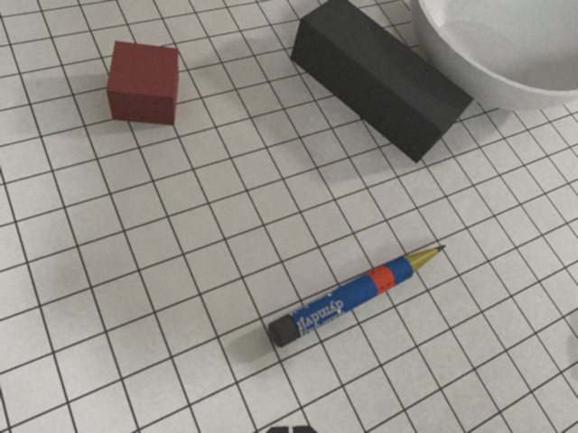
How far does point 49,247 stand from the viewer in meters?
0.191

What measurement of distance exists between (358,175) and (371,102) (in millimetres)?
39

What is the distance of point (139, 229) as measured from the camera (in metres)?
0.202

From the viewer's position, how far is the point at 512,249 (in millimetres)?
236

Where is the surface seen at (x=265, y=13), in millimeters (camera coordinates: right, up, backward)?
(-14, 121, -276)

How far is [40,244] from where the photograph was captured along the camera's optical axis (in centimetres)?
19.1

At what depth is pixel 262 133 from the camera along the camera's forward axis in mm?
237

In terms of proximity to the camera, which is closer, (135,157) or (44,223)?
(44,223)

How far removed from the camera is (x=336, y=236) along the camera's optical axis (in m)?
0.220

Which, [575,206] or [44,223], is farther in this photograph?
[575,206]

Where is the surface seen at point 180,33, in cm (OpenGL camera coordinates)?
(-6.0, 10.0, -25.6)

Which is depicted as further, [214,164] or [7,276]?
[214,164]

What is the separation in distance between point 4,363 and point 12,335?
10 millimetres

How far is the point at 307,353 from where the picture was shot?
193mm

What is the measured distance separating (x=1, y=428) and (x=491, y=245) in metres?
0.223

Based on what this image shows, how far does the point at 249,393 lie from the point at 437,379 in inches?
3.18

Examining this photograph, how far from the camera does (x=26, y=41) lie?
23.4 centimetres
